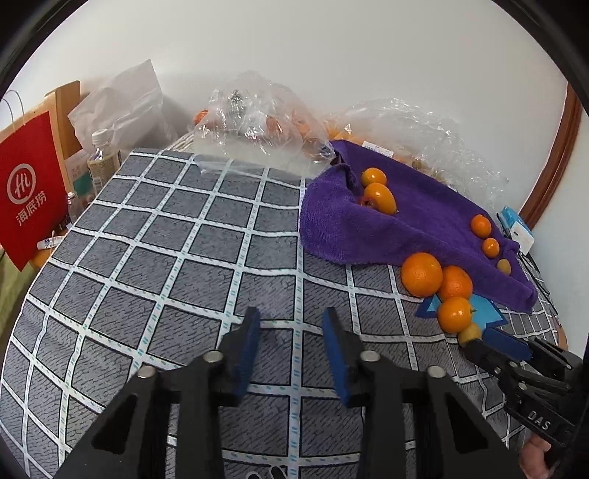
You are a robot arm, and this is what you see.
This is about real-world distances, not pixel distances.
What's the distance between point x=460, y=267 and point x=295, y=194?
18 cm
Find which of point x=228, y=226 and point x=344, y=120 lies farther from the camera.
Point x=344, y=120
How far off is point x=436, y=119 from whoever took this picture?
30 cm
depth of point x=460, y=267
18 cm
Depth-wise, point x=332, y=233 or point x=295, y=194: which comes first?
Point x=332, y=233
Find the depth of point x=102, y=202.
16 cm
